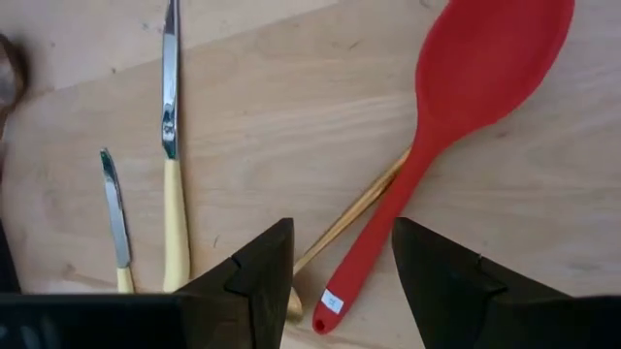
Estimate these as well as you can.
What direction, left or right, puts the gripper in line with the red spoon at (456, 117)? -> right
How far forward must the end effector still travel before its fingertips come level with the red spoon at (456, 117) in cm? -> 3.6
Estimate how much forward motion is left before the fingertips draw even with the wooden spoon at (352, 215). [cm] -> 5.9
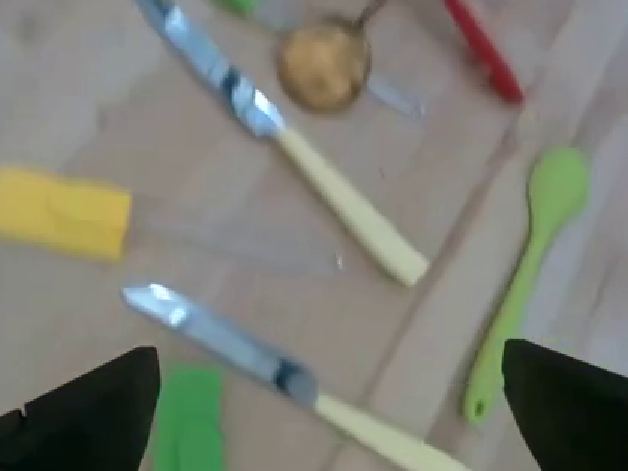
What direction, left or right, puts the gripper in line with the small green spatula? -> left
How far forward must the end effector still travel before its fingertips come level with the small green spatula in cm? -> 8.3
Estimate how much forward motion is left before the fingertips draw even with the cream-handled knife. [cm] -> 10.8
